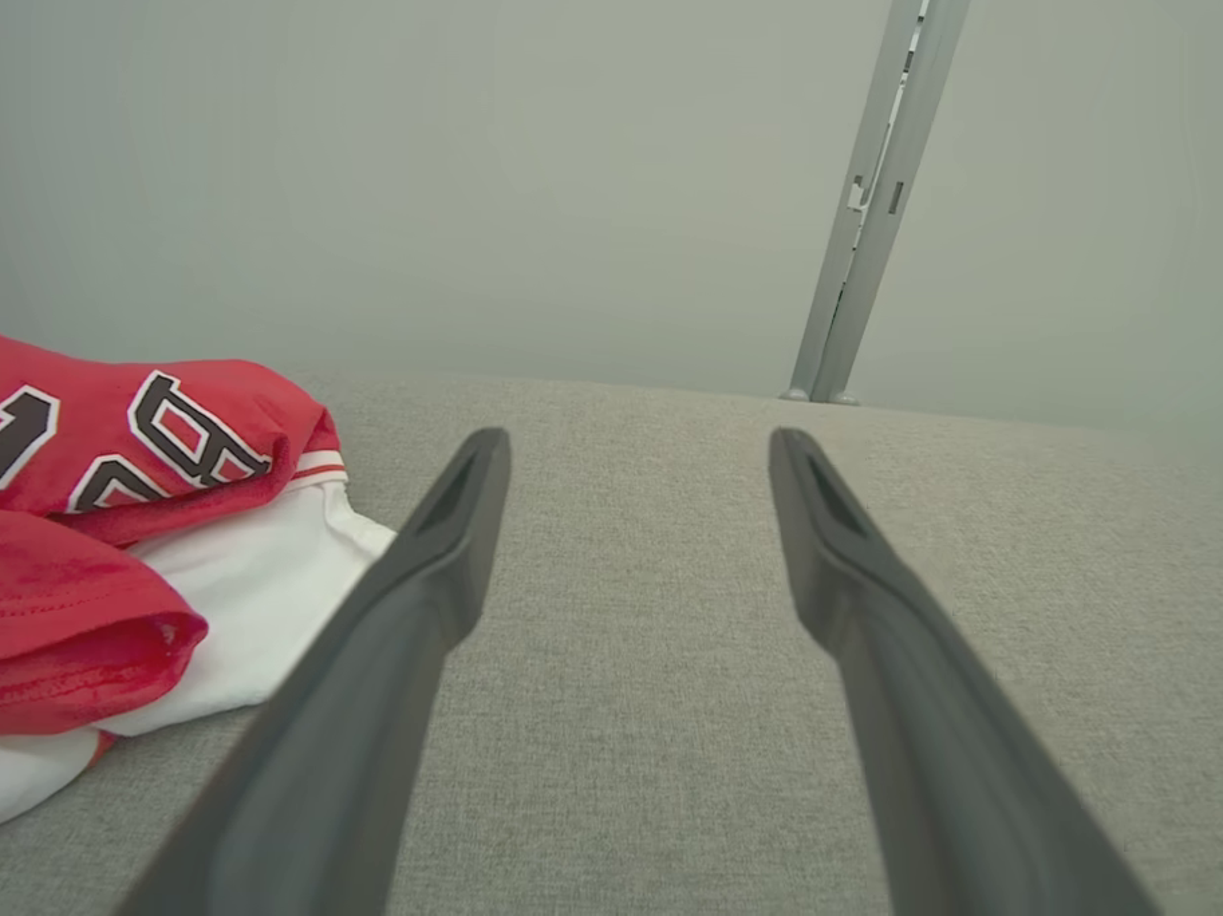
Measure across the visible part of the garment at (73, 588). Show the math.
True size ≈ 14.2 cm
Edges: (73, 358), (73, 778)
Size in pixels = 778 - 358 = 420 px
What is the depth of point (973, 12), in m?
0.624
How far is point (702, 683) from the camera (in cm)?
25.8
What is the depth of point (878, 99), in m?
0.660
